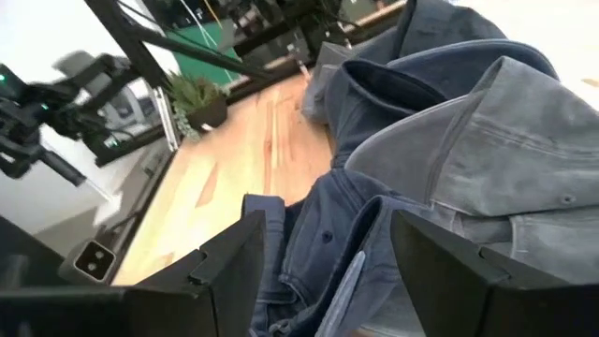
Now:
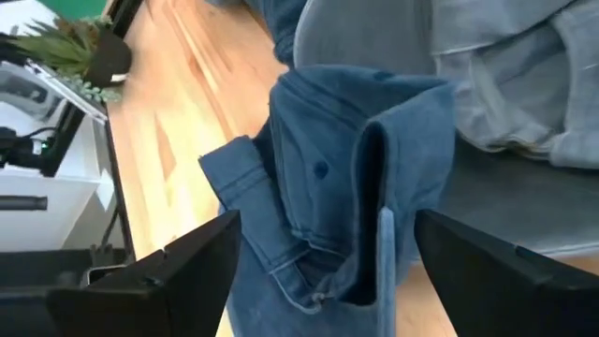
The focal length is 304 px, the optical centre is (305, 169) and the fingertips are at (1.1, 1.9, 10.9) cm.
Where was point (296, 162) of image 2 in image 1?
[313, 225]
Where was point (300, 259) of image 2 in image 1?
[272, 305]
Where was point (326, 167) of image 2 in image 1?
[331, 237]
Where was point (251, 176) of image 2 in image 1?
[273, 224]
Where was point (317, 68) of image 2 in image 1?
[358, 174]
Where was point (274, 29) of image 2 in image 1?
[338, 148]
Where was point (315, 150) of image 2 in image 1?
[330, 223]
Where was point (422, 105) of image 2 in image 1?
[410, 207]
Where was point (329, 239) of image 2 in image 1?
[306, 288]
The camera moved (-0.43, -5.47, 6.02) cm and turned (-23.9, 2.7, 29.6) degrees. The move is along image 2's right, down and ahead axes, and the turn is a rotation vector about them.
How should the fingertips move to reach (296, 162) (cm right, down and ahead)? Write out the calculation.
In image 1: (313, 225)
Lens distortion: small
With the camera's turn undone = (313, 225) rotated by (23.9, -2.7, -29.6) degrees = (293, 94)
Parallax in y = 94 - 162 = -68 px
Pixels from centre = 94 - 169 = -75 px
Depth = (focal length * move down - pixels from centre * move ahead) / parallax = (304 * (-5.47) - (-75) * 6.02) / (-68) = (-1662.88 - (-451.5)) / (-68) = -1211.38 / (-68) = 17.8 cm
Right of the camera = (x - centre x) * depth / focal length = (296 - 305) * 17.8 / 304 = -0.5 cm
Down from the camera = (y - centre y) * depth / focal length = (162 - 169) * 17.8 / 304 = -0.4 cm
From the fingertips = (right, down, depth) - fingertips = (-0.5, -0.4, 17.8) - (1.1, 1.9, 10.9) = (-1.6, -2.3, 6.9) cm
Between the fingers? no
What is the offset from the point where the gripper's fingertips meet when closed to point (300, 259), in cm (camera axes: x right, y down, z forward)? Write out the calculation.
In image 1: (272, 305)
Lens distortion: small
With the camera's turn undone = (272, 305) rotated by (23.9, -2.7, -29.6) degrees = (296, 177)
Parallax in y = 177 - 259 = -82 px
Pixels from centre = 177 - 169 = 8 px
Depth = (focal length * move down - pixels from centre * move ahead) / parallax = (304 * (-5.47) - 8 * 6.02) / (-82) = (-1662.88 - 48.16) / (-82) = -1711.04 / (-82) = 20.9 cm
Right of the camera = (x - centre x) * depth / focal length = (300 - 305) * 20.9 / 304 = -0.3 cm
Down from the camera = (y - centre y) * depth / focal length = (259 - 169) * 20.9 / 304 = 6.2 cm
From the fingertips = (right, down, depth) - fingertips = (-0.3, 6.2, 20.9) - (1.1, 1.9, 10.9) = (-1.4, 4.3, 10.0) cm
Between the fingers? no
